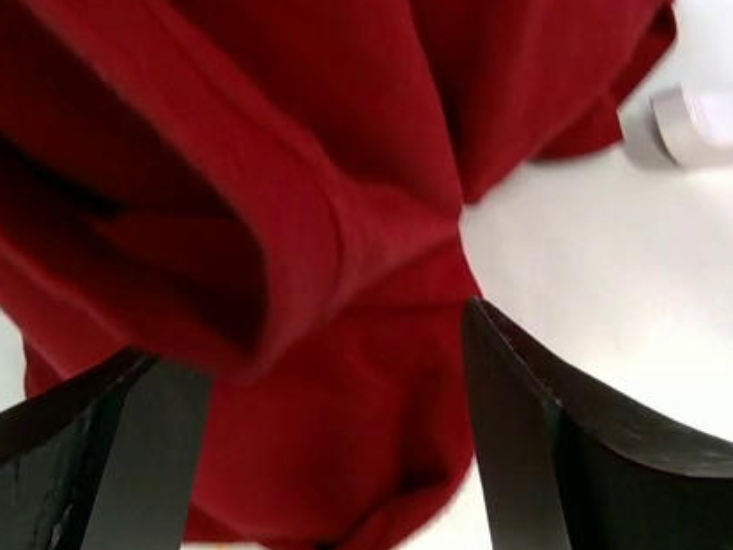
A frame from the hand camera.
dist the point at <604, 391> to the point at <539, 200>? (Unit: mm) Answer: That's roughly 220 millimeters.
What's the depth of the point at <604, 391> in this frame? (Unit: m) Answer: The point at <604, 391> sits about 0.098 meters away.
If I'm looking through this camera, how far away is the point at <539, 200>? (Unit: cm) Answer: Its depth is about 30.8 centimeters.
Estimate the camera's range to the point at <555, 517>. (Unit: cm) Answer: The camera is 8.3 centimeters from the point at <555, 517>.
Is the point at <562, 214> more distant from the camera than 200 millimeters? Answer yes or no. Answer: yes
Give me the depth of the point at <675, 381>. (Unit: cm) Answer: 27.9 centimeters from the camera.
